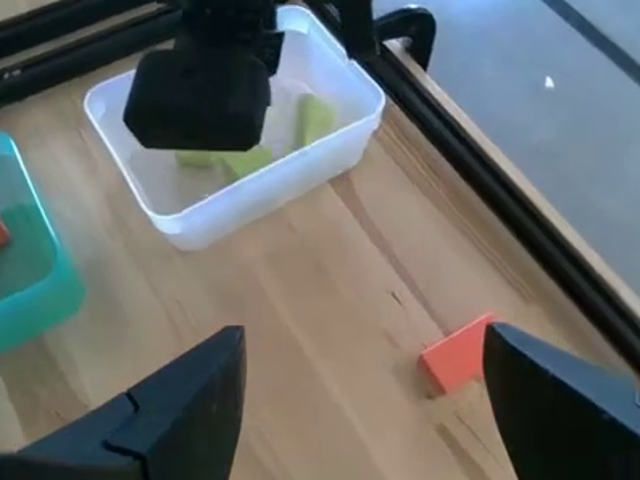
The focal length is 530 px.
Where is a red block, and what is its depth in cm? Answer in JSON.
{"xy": [452, 358], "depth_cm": 34.6}
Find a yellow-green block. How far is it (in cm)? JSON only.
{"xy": [316, 115], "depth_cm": 44.9}
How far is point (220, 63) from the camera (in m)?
0.24
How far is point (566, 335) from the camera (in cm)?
37.1
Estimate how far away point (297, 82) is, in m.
0.46
